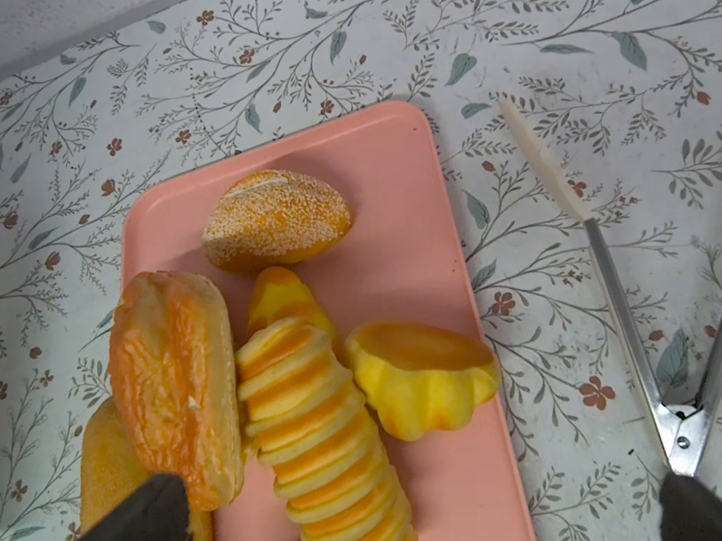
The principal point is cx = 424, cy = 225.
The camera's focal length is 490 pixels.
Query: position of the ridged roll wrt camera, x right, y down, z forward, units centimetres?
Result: (-5.0, 10.6, 25.4)
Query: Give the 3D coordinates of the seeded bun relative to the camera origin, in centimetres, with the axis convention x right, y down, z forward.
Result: (-10.0, -0.3, 33.2)
